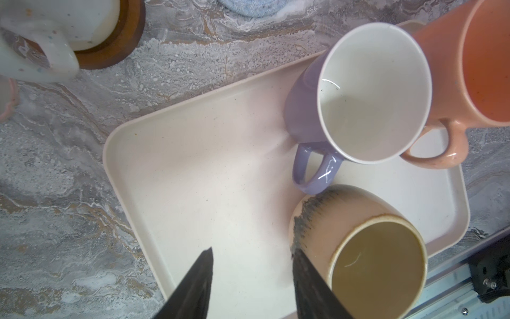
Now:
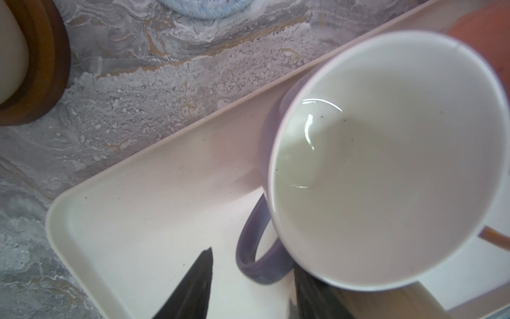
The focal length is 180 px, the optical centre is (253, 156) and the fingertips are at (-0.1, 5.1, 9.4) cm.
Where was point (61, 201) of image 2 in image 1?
[119, 131]
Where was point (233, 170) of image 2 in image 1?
[254, 125]
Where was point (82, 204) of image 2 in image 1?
[131, 139]
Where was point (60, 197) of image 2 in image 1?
[118, 128]
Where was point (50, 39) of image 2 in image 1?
[137, 9]
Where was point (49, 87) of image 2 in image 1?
[128, 43]
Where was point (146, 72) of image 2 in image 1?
[199, 45]
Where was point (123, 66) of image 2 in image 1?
[182, 38]
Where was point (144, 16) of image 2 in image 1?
[203, 6]
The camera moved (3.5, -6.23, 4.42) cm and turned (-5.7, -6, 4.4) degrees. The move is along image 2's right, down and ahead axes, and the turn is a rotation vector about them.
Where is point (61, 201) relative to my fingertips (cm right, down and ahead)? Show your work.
Same point in image 1: (119, 131)
Lens distortion: small
With the camera's turn undone = (119, 131) rotated by (5.7, 6, -4.4) degrees = (142, 124)
Shift in x = 142 - 61 = 81 px
Pixels from centre = 142 - 253 = -111 px
Depth = (focal length * move right - pixels from centre * move ahead) / shift = (180 * 3.5 - (-111) * 4.42) / 81 = (630 - (-490.62)) / 81 = 1120.62 / 81 = 13.8 cm
Right of the camera: about -14.8 cm
Down from the camera: about 3.2 cm
From the fingertips = (right, down, depth) - fingertips = (-14.8, 3.2, 13.8) - (-0.1, 5.1, 9.4) = (-14.7, -1.9, 4.4) cm
Between the fingers? no
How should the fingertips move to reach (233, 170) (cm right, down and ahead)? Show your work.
Same point in image 1: (254, 125)
Lens distortion: small
With the camera's turn undone = (254, 125) rotated by (5.7, 6, -4.4) degrees = (270, 105)
Shift in y = 105 - 170 = -65 px
Pixels from centre = 105 - 156 = -51 px
Depth = (focal length * move down - pixels from centre * move ahead) / shift = (180 * (-6.23) - (-51) * 4.42) / (-65) = (-1121.4 - (-225.42)) / (-65) = -895.98 / (-65) = 13.8 cm
Right of the camera = (x - centre x) * depth / focal length = (233 - 253) * 13.8 / 180 = -1.5 cm
Down from the camera = (y - centre y) * depth / focal length = (170 - 156) * 13.8 / 180 = 1.1 cm
From the fingertips = (right, down, depth) - fingertips = (-1.5, 1.1, 13.8) - (-0.1, 5.1, 9.4) = (-1.4, -4.0, 4.4) cm
Between the fingers? no
